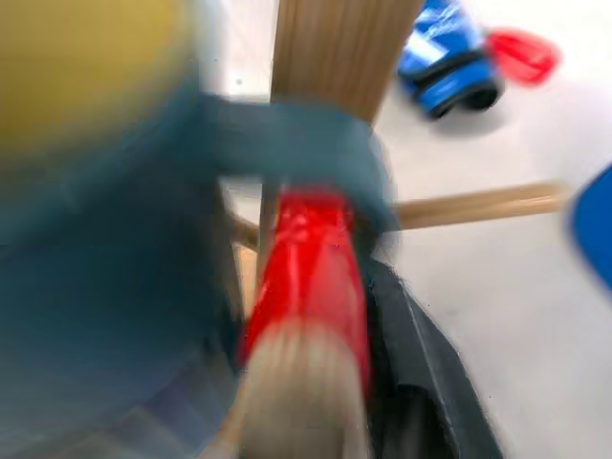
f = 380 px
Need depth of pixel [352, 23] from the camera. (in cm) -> approximately 6.9 cm
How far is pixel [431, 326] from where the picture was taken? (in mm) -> approximately 69 mm
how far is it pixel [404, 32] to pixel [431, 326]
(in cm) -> approximately 5.5 cm
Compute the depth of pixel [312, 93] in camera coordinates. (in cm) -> approximately 8.1 cm
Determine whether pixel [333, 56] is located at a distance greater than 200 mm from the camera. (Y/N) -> N
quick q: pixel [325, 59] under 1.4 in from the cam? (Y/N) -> N
